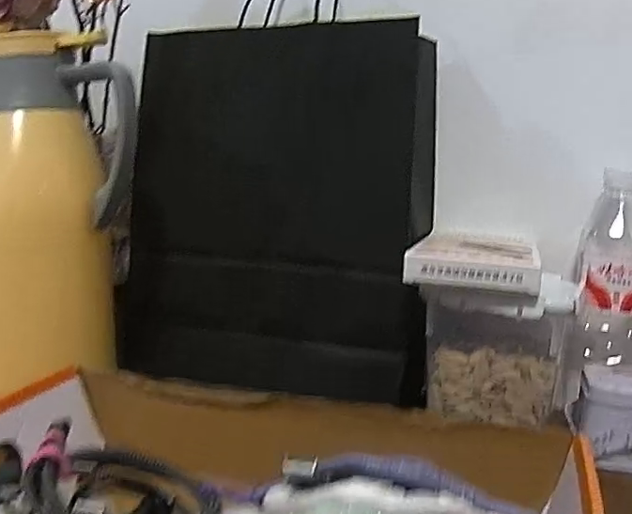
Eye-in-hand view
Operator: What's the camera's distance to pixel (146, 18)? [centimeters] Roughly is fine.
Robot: about 71 cm
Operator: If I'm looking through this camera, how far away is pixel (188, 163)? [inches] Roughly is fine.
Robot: about 24 in
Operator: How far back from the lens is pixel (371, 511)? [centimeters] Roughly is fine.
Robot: about 23 cm
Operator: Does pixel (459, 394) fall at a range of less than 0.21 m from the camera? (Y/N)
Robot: N
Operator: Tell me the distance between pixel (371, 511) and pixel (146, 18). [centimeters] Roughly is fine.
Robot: about 63 cm
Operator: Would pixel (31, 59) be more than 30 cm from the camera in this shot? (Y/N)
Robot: Y
